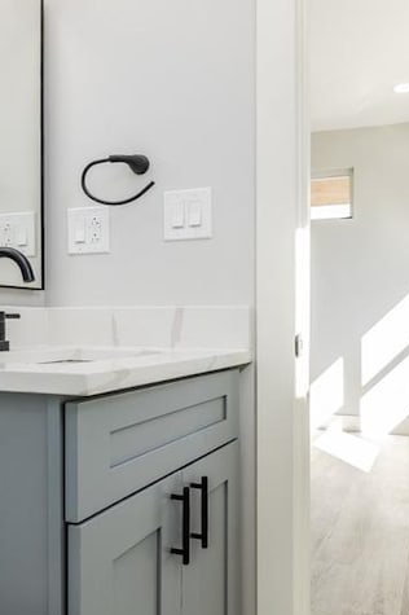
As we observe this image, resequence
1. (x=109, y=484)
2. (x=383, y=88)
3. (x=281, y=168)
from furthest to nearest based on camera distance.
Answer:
(x=383, y=88)
(x=281, y=168)
(x=109, y=484)

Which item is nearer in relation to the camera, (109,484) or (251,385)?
(109,484)

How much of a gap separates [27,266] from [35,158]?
1.62 feet

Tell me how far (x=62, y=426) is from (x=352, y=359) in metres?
5.09

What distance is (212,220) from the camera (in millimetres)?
1603

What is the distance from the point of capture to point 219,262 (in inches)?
62.8

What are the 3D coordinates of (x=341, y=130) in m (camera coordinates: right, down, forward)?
(1.16, -1.50, 5.83)

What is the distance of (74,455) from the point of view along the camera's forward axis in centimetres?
85

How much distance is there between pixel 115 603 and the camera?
0.93 metres

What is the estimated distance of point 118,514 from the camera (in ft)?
3.10

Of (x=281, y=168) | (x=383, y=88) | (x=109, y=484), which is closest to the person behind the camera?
(x=109, y=484)

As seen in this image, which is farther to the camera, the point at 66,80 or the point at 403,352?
the point at 403,352

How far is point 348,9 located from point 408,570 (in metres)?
2.88

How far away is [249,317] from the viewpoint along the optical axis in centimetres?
155

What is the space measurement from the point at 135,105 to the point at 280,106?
39cm

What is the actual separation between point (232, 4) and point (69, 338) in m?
0.91

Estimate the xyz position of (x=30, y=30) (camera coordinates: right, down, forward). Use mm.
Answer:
(-464, -724, 1765)

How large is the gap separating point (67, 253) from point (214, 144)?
49 centimetres

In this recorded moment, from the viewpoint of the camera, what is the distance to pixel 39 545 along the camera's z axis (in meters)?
0.85

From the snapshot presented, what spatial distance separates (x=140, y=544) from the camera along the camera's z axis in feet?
3.34

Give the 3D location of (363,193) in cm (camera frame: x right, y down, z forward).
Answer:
(134, -95, 574)

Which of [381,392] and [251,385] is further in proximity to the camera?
[381,392]

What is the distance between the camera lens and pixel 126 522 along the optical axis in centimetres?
97
